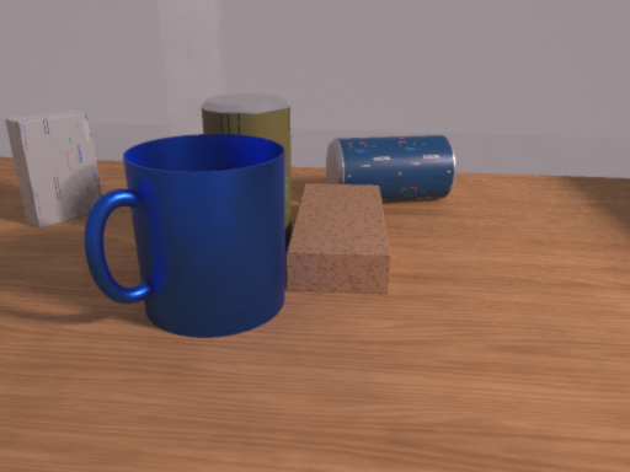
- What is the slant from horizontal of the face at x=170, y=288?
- Approx. 89 degrees
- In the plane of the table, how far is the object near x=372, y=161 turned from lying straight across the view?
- Approx. 11 degrees
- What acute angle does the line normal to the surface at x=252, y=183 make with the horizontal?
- Approx. 1 degree
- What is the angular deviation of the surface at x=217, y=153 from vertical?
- Approx. 1 degree
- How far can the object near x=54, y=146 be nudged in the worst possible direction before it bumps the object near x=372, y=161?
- Approx. 0.226 metres
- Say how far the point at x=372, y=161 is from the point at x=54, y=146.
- Approx. 0.289 metres
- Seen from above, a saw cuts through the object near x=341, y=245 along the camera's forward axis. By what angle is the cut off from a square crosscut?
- Approx. 86 degrees
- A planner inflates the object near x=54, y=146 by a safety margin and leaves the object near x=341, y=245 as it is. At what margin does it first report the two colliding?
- Approx. 0.197 metres
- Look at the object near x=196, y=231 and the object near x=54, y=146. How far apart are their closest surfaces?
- Approx. 0.171 metres
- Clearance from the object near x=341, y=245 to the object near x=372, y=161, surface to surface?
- Approx. 0.004 metres
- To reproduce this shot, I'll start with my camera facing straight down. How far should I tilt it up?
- Approx. 67 degrees
